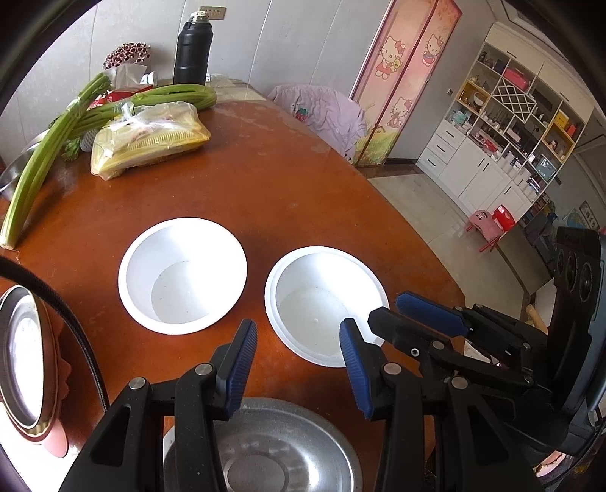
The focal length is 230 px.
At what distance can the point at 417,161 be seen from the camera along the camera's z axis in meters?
2.585

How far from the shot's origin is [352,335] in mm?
102

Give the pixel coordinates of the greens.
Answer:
(47, 153)

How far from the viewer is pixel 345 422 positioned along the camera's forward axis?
17.5cm

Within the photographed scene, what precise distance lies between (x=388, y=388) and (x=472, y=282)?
2147 millimetres

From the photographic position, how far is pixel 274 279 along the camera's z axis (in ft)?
0.601

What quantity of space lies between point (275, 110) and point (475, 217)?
7.707 ft

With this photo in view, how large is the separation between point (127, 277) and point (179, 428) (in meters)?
0.146

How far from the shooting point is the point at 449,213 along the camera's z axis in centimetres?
218.6

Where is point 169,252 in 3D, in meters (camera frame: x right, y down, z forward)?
(-0.123, -0.012, 0.194)

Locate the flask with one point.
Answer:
(193, 49)

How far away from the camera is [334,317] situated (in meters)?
0.220

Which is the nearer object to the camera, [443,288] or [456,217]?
[443,288]

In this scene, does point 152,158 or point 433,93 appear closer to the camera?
point 152,158

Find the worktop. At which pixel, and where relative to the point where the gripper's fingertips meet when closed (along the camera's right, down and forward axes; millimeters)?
(303, 170), offset (5, -199, 253)

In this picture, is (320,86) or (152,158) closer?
(152,158)

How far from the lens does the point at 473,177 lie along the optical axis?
6.736 feet

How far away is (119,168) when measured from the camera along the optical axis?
0.827 ft

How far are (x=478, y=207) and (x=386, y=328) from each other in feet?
9.858

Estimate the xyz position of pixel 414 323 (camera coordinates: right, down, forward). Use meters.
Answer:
(0.065, 0.034, 0.119)
